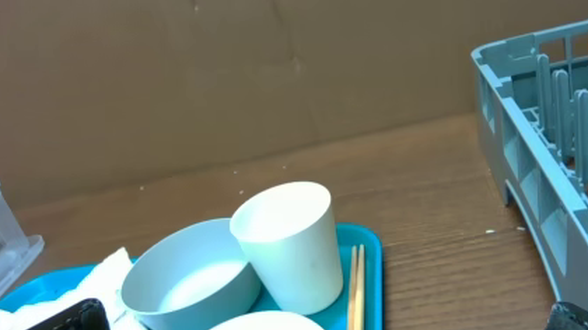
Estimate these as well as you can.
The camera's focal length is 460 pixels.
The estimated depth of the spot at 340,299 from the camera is 35.3 cm.
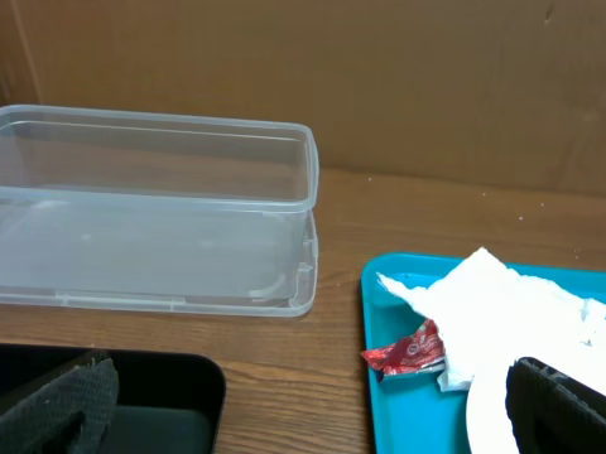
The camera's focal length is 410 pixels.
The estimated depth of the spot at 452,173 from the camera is 60.8 cm.
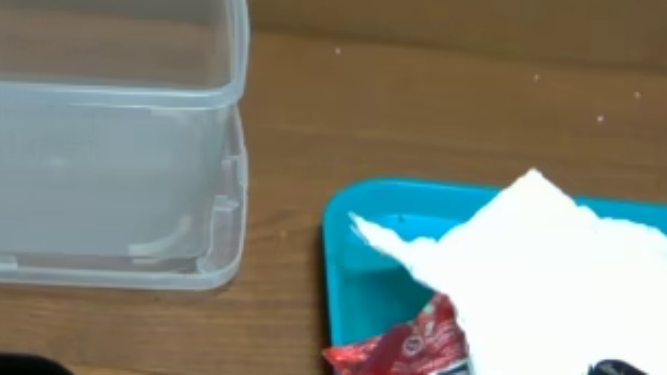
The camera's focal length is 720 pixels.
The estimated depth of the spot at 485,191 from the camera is 41.7 cm.
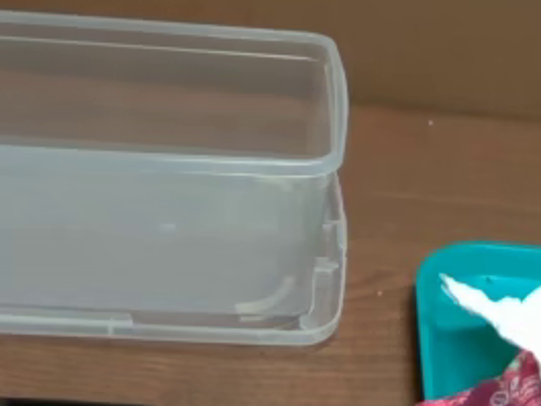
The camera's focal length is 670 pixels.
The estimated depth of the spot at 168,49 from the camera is 44.2 cm.
